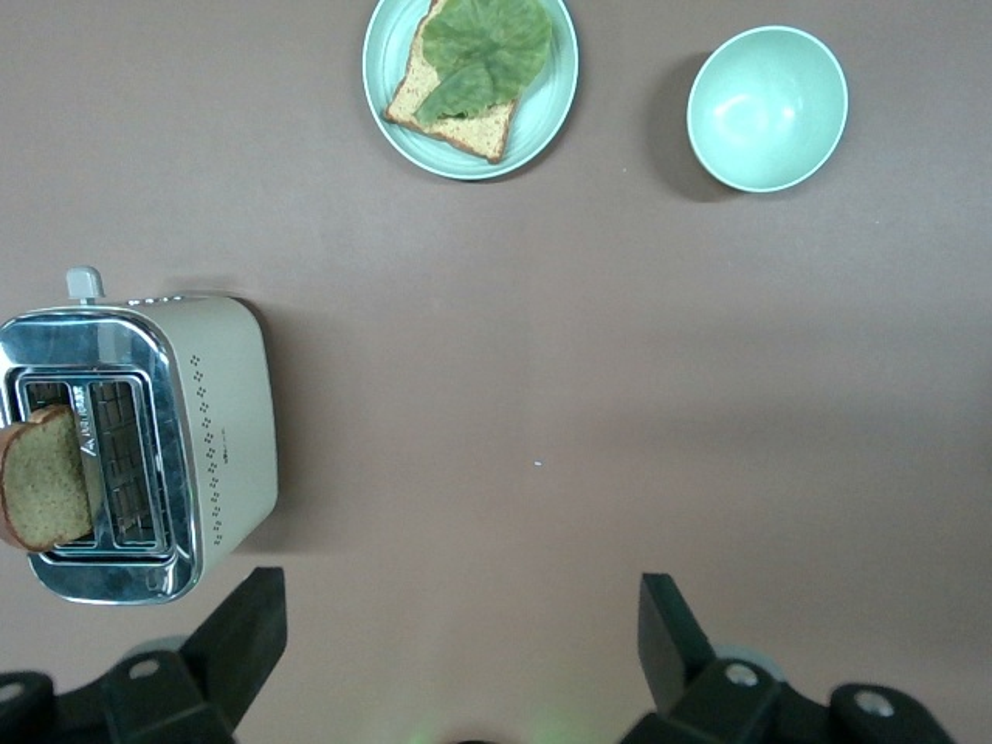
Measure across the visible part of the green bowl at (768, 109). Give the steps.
True size ≈ 13.5 cm
Edge pixels: (687, 110), (847, 110)
Apparent size = 847 - 687 = 160 px
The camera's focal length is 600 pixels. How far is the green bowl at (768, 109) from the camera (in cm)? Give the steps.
Depth = focal length * true size / apparent size = 600 * 13.5 / 160 = 50.6 cm
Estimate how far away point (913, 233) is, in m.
0.58
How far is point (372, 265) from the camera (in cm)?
61.0
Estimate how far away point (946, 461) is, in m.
0.62
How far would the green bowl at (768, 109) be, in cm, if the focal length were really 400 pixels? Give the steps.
Depth = focal length * true size / apparent size = 400 * 13.5 / 160 = 33.8 cm
